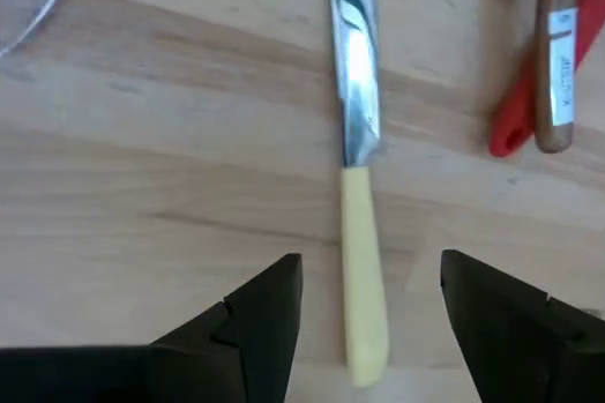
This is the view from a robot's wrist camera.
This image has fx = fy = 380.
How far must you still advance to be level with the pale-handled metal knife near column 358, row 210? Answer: 4.7 centimeters along the approach axis.
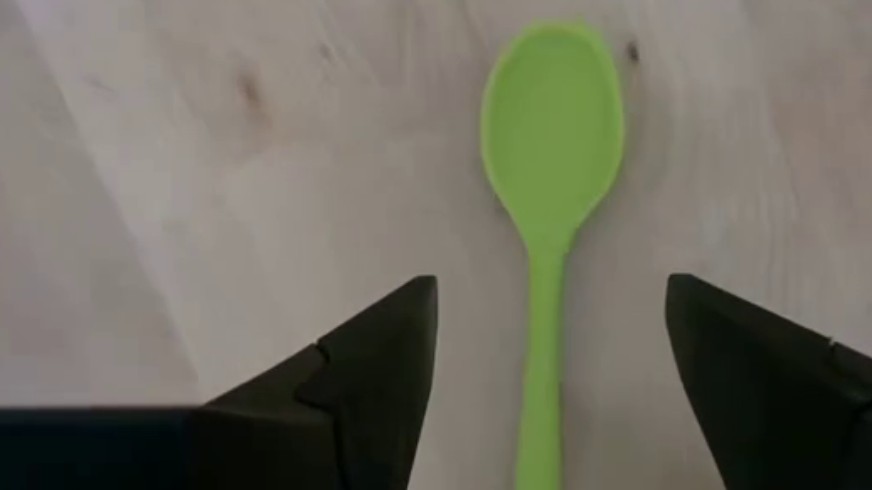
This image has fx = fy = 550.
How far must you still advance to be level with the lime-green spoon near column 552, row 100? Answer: 7.0 centimeters along the approach axis.
